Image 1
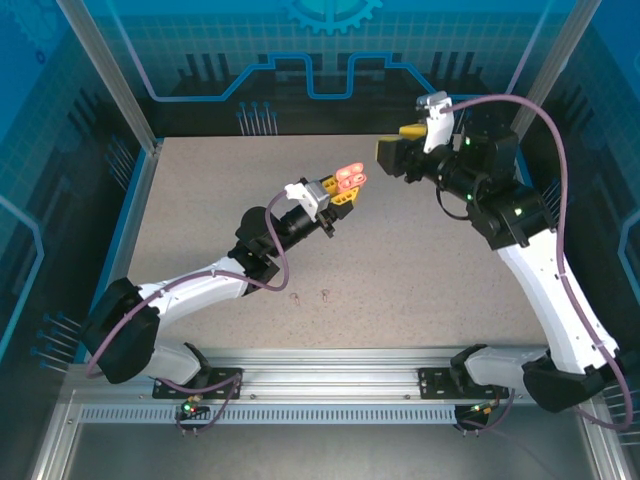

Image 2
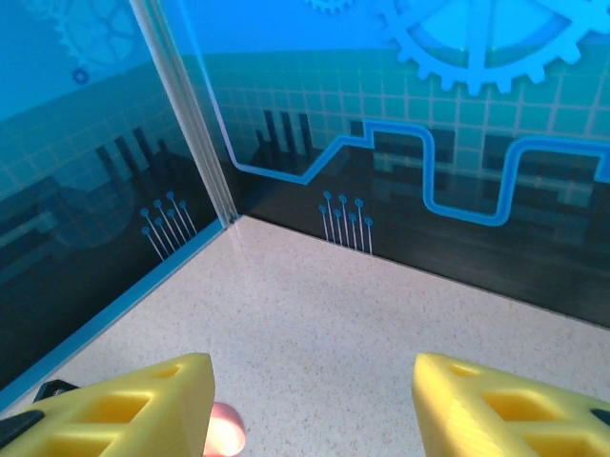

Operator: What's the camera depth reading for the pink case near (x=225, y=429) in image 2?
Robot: 151 mm.
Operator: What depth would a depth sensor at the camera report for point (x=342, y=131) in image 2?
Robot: 648 mm.
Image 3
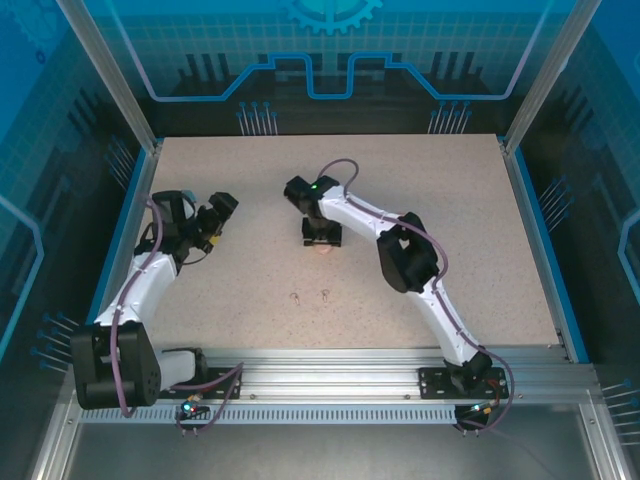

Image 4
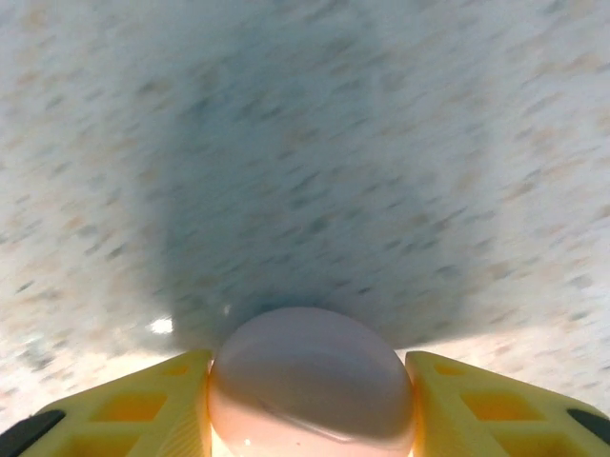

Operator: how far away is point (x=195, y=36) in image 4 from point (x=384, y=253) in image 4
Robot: 63 mm.
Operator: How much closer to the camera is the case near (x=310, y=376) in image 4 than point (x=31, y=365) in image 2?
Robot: 650 mm.
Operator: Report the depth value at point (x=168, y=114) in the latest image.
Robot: 78 mm.
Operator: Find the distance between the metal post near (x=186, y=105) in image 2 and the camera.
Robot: 832 mm.
